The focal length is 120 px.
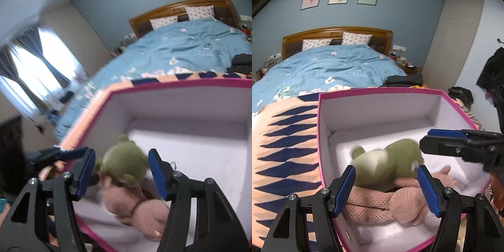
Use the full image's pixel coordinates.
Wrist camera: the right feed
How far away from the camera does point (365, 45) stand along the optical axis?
136.2 cm

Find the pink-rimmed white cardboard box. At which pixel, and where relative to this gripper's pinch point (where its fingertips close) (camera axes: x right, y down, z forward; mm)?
[378, 108], offset (-8, -83, 125)

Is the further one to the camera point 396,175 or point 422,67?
point 422,67

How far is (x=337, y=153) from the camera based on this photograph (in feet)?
0.733

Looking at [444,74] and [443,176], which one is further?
[444,74]

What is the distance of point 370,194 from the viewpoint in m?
0.149

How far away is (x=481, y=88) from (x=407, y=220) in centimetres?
173.6

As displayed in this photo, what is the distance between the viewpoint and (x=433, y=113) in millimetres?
317

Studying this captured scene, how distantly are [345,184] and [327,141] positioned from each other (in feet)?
0.461

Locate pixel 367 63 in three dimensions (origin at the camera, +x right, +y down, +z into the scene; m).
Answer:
(-0.124, -0.681, 1.174)

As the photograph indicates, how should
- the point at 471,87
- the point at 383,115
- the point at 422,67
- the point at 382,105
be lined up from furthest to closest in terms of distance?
1. the point at 422,67
2. the point at 471,87
3. the point at 383,115
4. the point at 382,105

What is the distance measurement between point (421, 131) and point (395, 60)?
1938 millimetres

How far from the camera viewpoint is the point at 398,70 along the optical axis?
102.5 cm

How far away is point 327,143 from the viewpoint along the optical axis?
207 millimetres

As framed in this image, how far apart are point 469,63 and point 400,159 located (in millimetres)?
1849

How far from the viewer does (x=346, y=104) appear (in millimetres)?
216

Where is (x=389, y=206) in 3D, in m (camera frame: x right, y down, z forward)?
(0.015, 0.110, 0.138)

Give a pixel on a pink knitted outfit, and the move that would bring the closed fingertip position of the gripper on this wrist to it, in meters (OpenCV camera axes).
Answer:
(371, 205), offset (-0.020, 0.062, 0.012)

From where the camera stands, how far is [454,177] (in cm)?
21.7
